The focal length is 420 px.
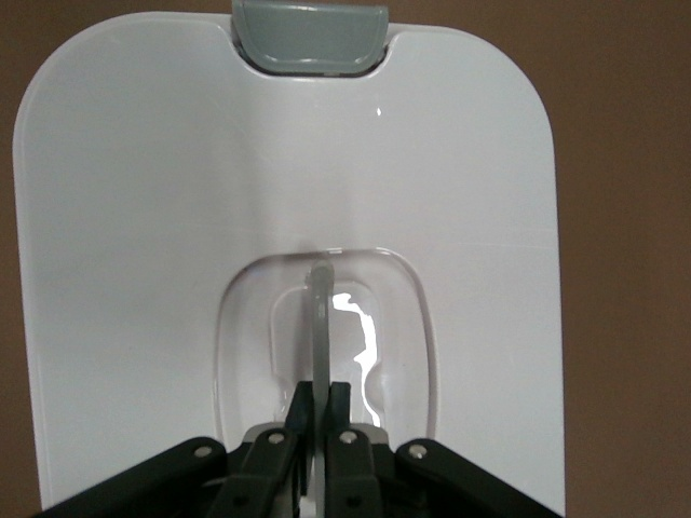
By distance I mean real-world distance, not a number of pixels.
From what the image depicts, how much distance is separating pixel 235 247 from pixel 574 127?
0.344 meters

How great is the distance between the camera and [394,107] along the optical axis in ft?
0.601

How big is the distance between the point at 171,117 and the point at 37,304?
0.090 meters

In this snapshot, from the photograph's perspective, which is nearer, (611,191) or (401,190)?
(401,190)

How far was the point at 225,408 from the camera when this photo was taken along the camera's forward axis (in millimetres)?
171

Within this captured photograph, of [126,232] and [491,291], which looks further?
[491,291]

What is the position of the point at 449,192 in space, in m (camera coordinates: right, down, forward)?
(0.046, -0.032, 0.190)

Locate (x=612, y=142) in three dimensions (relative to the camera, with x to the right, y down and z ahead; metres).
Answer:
(0.244, -0.112, 0.384)

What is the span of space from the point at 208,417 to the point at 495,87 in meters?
0.191

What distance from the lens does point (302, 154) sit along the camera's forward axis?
0.581 ft

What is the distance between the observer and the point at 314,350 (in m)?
0.151

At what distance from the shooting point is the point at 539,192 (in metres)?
0.199

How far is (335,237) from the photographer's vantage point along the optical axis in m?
0.177

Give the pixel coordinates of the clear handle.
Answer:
(321, 324)

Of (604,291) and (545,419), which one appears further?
(604,291)

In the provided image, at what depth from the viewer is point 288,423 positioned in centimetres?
13.1

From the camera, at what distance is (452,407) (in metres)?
0.192

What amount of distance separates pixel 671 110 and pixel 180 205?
17.91 inches
